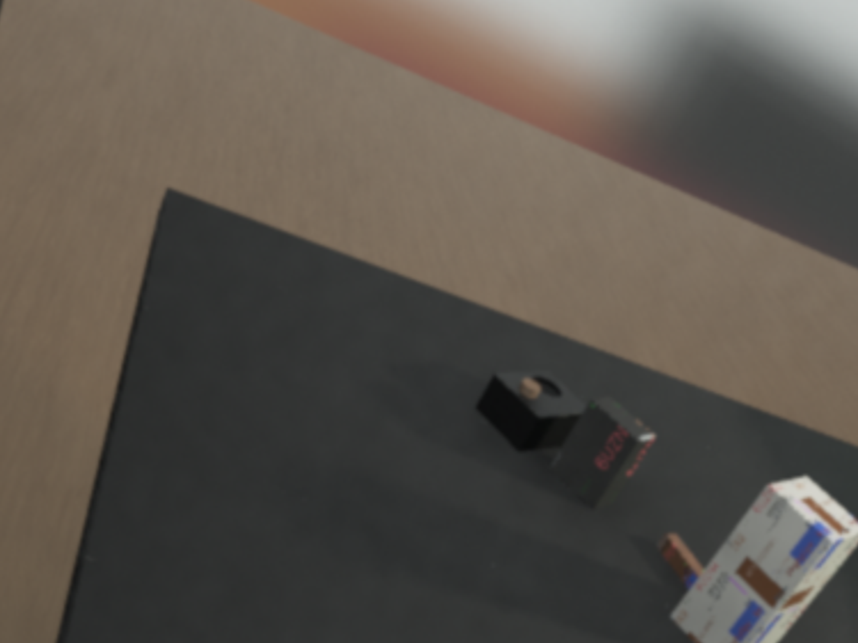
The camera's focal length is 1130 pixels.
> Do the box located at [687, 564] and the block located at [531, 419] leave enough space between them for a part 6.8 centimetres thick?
Yes
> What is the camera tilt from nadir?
66°
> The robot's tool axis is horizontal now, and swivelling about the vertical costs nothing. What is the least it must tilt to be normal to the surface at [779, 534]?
0°
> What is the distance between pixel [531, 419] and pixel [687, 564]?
16.9 centimetres
